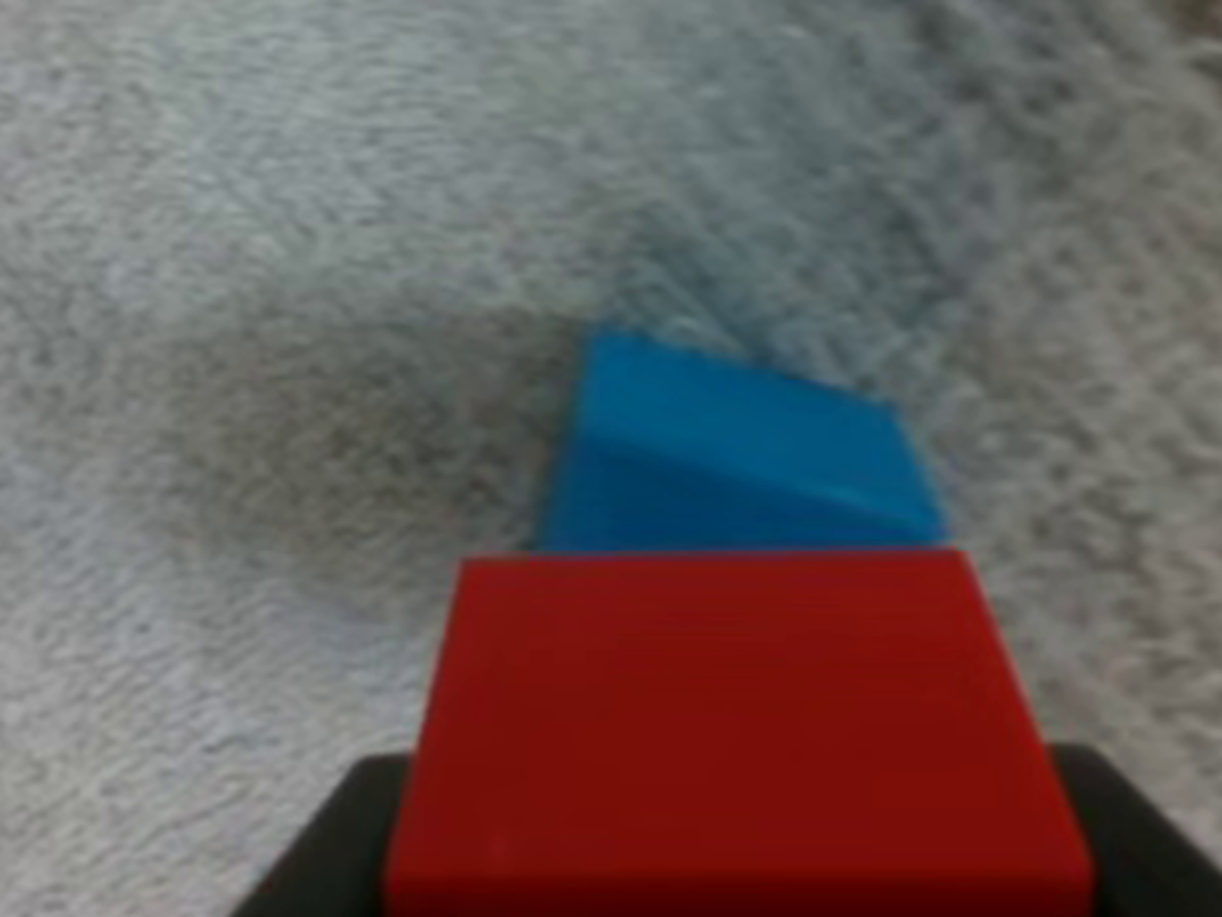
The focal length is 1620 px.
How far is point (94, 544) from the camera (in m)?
0.202
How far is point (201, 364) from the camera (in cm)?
19.5
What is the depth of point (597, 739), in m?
0.093
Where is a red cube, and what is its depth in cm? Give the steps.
Position in the image: (725, 765)
Endpoints: (415, 764), (1049, 764)
Span in the image = 1049 - 415 = 634 px
True span ≈ 3.5 cm
Depth = focal length × true span / span in the image = 1620 × 3.5 / 634 = 8.9 cm
